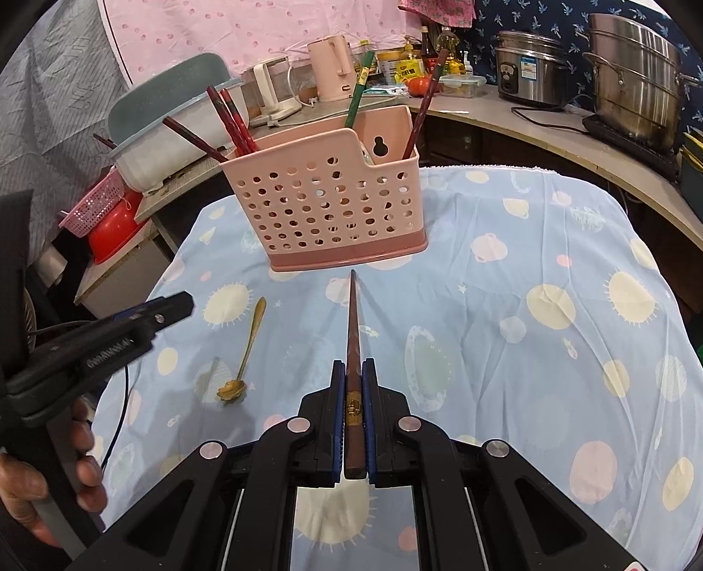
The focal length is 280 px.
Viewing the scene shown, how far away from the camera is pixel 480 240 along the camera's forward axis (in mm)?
288

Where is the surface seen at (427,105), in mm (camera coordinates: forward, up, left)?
(224, 172, -71)

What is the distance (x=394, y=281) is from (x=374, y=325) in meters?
0.05

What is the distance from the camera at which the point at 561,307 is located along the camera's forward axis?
20.5cm

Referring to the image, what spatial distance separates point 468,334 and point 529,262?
11.4 cm

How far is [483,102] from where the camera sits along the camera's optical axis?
2.184 ft

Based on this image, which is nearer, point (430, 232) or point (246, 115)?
point (430, 232)

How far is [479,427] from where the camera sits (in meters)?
0.17

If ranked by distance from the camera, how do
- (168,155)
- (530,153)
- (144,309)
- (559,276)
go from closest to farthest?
(144,309) < (559,276) < (530,153) < (168,155)

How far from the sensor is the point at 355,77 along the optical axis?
785mm

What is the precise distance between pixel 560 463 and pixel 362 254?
0.27 meters

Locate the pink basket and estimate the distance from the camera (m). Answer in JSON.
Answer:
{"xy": [325, 202], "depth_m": 0.258}

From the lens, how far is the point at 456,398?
185mm

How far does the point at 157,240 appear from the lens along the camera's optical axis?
616mm

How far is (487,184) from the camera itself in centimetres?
33.8

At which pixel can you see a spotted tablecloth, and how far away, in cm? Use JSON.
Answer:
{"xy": [559, 248], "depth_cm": 24.8}

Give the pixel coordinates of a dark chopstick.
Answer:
[353, 330]

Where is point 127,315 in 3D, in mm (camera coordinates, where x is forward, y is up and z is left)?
(105, -13, 108)

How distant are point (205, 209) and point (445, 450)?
602 mm

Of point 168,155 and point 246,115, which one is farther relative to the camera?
point 246,115
